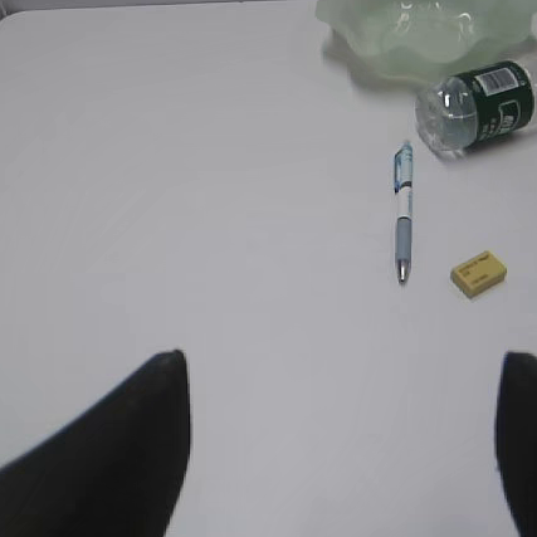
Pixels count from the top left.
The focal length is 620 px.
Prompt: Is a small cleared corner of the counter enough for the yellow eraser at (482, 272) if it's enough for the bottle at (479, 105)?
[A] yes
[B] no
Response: [A]

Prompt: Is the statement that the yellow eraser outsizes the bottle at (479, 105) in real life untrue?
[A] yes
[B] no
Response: [A]

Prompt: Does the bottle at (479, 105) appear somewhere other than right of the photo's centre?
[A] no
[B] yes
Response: [A]

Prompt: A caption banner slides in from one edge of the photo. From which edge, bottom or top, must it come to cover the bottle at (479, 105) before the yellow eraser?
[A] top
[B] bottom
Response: [A]

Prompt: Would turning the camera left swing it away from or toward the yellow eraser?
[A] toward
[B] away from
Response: [B]

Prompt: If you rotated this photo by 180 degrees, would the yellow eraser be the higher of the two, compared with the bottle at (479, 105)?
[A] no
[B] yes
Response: [B]

